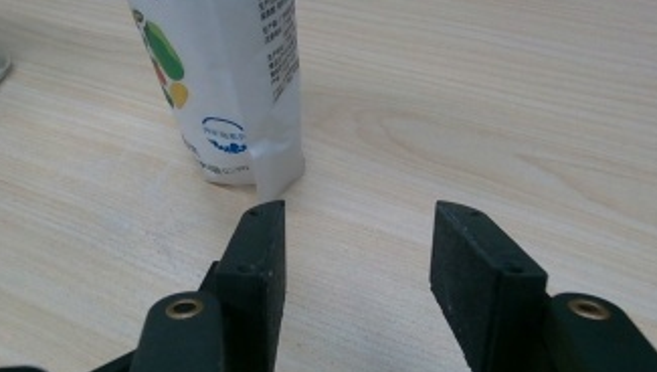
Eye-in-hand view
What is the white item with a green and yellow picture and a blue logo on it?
A packaging pouch

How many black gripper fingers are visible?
There are two black gripper fingers.

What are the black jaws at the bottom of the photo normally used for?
They are used for gripping and picking up objects.

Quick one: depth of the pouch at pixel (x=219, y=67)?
14cm

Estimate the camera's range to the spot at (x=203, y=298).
7cm

